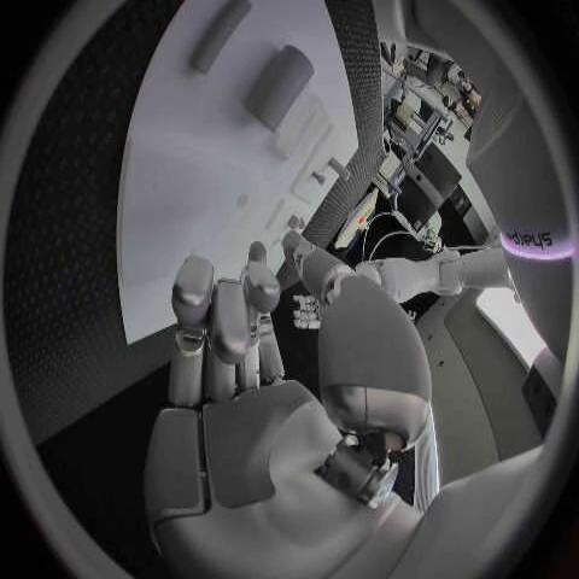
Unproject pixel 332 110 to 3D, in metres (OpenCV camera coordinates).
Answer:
(0.067, -0.201, 0.170)

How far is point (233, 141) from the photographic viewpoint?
0.403 feet

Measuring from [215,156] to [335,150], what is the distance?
0.752ft

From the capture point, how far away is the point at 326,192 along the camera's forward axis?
0.350 meters

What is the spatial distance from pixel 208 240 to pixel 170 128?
0.358 ft

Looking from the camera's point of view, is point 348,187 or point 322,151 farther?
point 348,187

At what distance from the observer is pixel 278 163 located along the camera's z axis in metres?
0.185

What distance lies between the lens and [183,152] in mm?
92

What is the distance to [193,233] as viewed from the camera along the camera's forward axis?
0.148 metres

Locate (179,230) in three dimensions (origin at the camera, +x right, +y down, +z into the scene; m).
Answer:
(-0.099, -0.043, 0.130)

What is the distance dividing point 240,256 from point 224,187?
4.95 inches

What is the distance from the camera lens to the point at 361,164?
0.398 meters

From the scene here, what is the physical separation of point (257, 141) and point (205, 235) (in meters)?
0.098

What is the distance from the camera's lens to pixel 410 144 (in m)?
0.811

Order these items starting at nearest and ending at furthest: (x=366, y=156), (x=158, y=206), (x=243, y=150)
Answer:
(x=158, y=206) < (x=243, y=150) < (x=366, y=156)

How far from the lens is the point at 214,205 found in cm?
14.7

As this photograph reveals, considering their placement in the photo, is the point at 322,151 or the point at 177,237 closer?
the point at 177,237

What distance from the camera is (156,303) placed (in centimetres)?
17.4

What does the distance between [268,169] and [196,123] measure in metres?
0.109

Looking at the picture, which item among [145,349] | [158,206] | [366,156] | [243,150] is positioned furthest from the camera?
[366,156]

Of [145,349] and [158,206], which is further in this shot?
[145,349]

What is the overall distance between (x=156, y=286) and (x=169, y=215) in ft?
0.286

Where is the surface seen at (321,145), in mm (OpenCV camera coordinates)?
(57, -176, 209)
